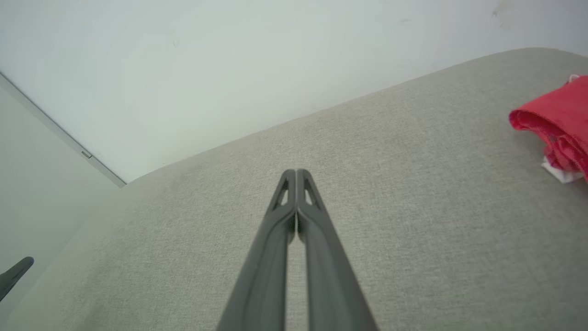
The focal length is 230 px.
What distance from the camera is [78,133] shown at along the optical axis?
0.865m

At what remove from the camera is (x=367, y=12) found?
0.512 meters

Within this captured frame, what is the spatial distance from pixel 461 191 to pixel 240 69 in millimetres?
595

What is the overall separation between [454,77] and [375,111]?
0.463ft

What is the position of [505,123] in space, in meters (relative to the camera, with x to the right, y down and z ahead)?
(0.239, -0.045, 0.244)

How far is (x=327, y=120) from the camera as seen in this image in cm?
42.1

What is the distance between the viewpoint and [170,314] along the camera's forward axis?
0.791ft

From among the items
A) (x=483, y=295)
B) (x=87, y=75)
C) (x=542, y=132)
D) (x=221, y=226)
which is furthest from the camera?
(x=87, y=75)

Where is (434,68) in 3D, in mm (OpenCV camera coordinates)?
(361, -241, 560)

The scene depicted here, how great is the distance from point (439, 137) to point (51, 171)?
1170mm

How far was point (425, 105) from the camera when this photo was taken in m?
0.328

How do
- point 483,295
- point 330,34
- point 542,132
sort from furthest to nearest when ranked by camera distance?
1. point 330,34
2. point 542,132
3. point 483,295

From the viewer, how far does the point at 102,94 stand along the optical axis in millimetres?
740

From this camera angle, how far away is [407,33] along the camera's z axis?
52.4 centimetres

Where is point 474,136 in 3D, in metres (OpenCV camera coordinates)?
(0.205, -0.030, 0.246)

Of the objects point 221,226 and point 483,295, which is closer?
point 483,295

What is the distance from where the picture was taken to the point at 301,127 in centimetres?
44.7

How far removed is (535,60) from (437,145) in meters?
0.250

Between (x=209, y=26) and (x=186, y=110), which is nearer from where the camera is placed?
(x=209, y=26)

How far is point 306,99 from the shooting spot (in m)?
0.657

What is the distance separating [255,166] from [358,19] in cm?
42.9

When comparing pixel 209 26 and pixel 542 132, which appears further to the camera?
pixel 209 26

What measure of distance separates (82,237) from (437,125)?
2.379 ft
